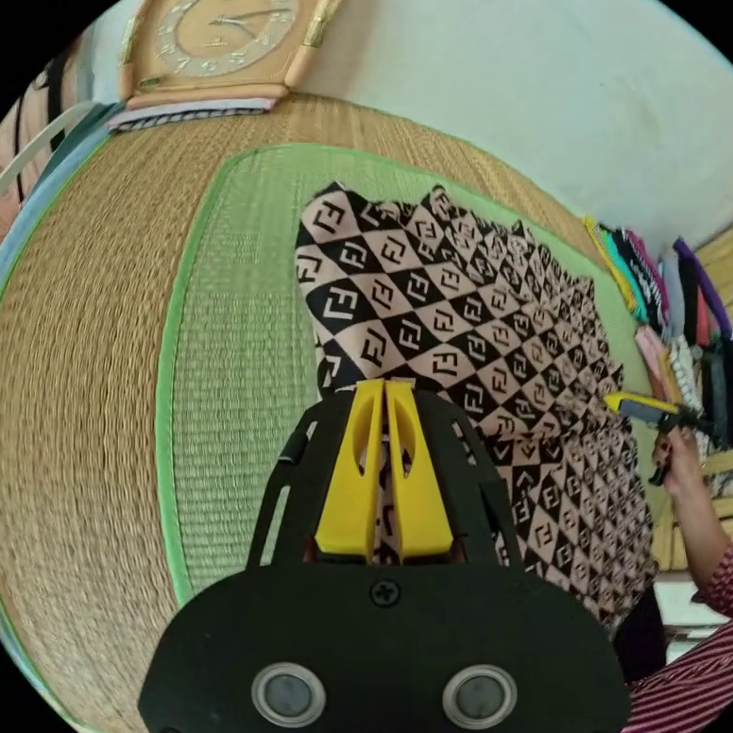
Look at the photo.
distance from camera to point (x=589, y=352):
359 mm
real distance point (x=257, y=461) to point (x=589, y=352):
504 mm
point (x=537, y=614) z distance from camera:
32 mm
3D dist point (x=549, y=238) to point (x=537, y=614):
697 mm
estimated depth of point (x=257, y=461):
174 mm
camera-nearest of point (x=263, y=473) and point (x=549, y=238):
point (x=263, y=473)
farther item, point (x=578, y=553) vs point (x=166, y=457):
point (x=578, y=553)
